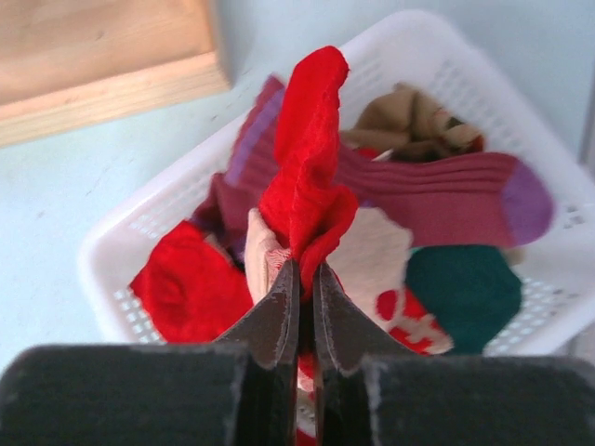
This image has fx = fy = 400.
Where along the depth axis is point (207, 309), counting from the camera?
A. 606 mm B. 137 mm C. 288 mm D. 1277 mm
C
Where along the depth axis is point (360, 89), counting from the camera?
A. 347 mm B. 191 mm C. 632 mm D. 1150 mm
A
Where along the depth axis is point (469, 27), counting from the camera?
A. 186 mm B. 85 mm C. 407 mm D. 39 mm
C
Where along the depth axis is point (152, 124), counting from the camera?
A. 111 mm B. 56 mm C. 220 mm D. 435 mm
D
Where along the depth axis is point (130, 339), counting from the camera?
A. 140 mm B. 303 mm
B
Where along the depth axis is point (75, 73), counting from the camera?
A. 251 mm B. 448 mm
B
